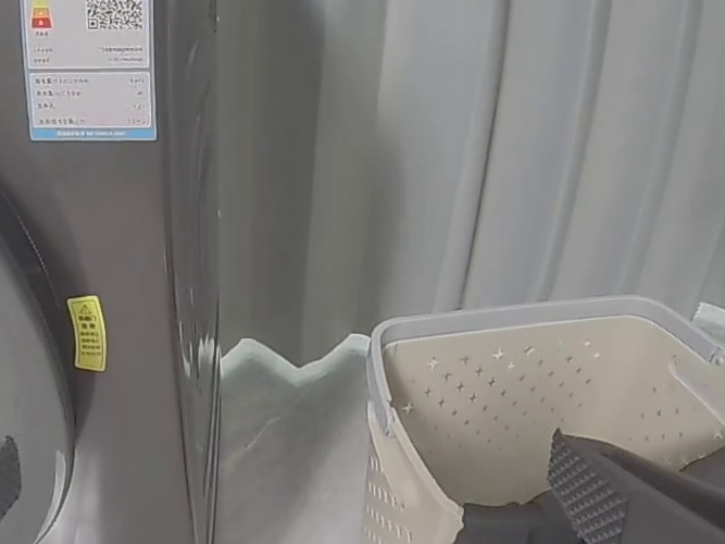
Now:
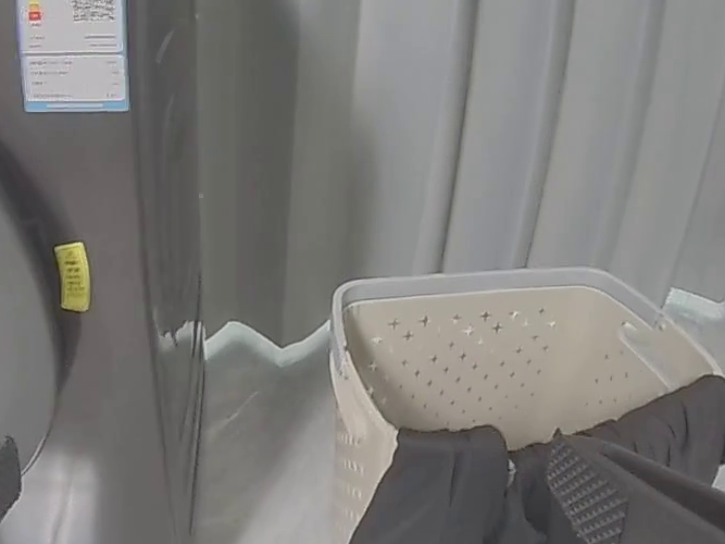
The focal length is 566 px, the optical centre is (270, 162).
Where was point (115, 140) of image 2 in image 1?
[138, 169]
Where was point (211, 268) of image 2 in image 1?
[228, 289]
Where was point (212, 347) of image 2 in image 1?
[227, 367]
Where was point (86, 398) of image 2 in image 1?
[103, 461]
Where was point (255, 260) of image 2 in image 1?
[273, 278]
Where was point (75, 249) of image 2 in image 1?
[90, 303]
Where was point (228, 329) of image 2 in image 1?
[242, 346]
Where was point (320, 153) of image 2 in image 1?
[344, 167]
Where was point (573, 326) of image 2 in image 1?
[618, 356]
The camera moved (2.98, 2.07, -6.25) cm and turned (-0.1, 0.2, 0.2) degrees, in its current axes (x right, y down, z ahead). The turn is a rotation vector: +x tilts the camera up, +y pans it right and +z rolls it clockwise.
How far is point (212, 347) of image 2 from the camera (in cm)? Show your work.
Same point in image 1: (227, 367)
Lens distortion: too large to triangulate
Depth ≈ 105.4 cm
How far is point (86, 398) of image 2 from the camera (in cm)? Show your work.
Same point in image 1: (103, 461)
Lens distortion: too large to triangulate
Depth ≈ 42.9 cm
